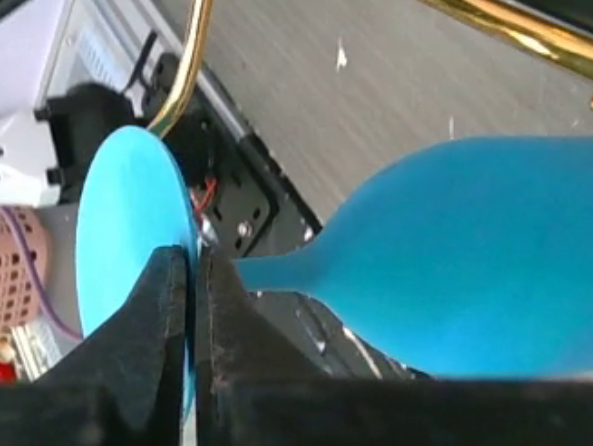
depth of the point at (470, 232)
Measure in centimeters. Reply in plain English. Answer: I'd estimate 18.0 cm.
How far away does the point at (260, 303) sit from the point where this was shot in centimeters? Reply in plain English. Answer: The depth is 57.1 cm.
If I'm looking through this camera, how far away is the point at (113, 321) in centimeters? Reply in plain English. Answer: I'd estimate 9.9 cm.
I'm wondering how far the point at (394, 106) is from the point at (113, 321). Measure in centimeters. Reply in plain English. Answer: It comes to 37.9 cm.
Between the point at (394, 106) and the point at (272, 232), what's closest to the camera? Reply in plain English. Answer: The point at (394, 106) is in front.
At what distance from the camera does the point at (231, 213) appear in centimeters? Reply in plain English. Answer: The camera is 57.7 cm from the point at (231, 213).
Please tell me the depth of the point at (546, 194) as seen from the camera. Measure in centimeters. Reply in plain English. Answer: Approximately 19.0 cm.
How long would a straight line from the point at (470, 232) to the point at (546, 194) be in centimeters? Reply in plain English. Answer: About 2.5 cm, straight-line.
